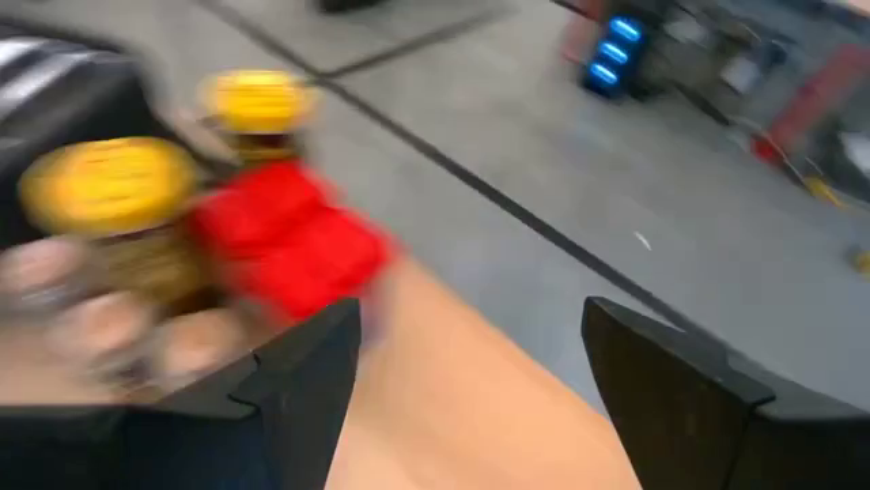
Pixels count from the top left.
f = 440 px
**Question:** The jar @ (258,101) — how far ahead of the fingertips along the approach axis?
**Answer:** 154 mm

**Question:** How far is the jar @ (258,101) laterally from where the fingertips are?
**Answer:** 105 mm left

